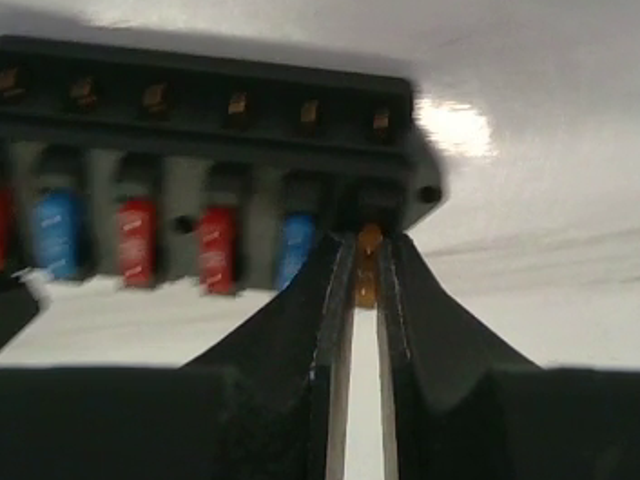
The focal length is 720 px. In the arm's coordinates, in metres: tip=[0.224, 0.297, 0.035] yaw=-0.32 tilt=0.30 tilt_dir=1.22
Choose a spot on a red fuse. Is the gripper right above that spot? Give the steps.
Red fuse: at (218, 225)
Going straight down, the gripper lands at: (351, 248)
Error right in the picture ≈ -0.026 m
Error up in the picture ≈ 0.010 m
Picture right, in the arm's axes = (cos(yaw), sin(yaw)) = (cos(-0.32), sin(-0.32)) = (0.949, -0.315)
Picture up, in the arm's axes = (-sin(yaw), cos(yaw)) = (0.315, 0.949)
Move = error right × picture right + error up × picture up = -0.026 × (0.949, -0.315) + 0.010 × (0.315, 0.949) = (-0.022, 0.018) m
New position = tip + move = (0.224, 0.297) + (-0.022, 0.018) = (0.202, 0.315) m
Distance to move = √((-0.022)² + 0.018²) = 0.028 m
Lined up (within 0.02 m)? 0.028 ≥ 0.02, so no
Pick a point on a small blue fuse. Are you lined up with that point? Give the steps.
Small blue fuse: at (57, 212)
Going straight down, the gripper lands at: (351, 248)
Error right in the picture ≈ -0.057 m
Error up in the picture ≈ 0.013 m
Picture right, in the arm's axes = (cos(yaw), sin(yaw)) = (cos(-0.32), sin(-0.32)) = (0.949, -0.315)
Picture up, in the arm's axes = (-sin(yaw), cos(yaw)) = (0.315, 0.949)
Move = error right × picture right + error up × picture up = -0.057 × (0.949, -0.315) + 0.013 × (0.315, 0.949) = (-0.050, 0.030) m
New position = tip + move = (0.224, 0.297) + (-0.050, 0.030) = (0.174, 0.327) m
Distance to move = √((-0.050)² + 0.030²) = 0.058 m
Lined up (within 0.02 m)? 0.058 ≥ 0.02, so no
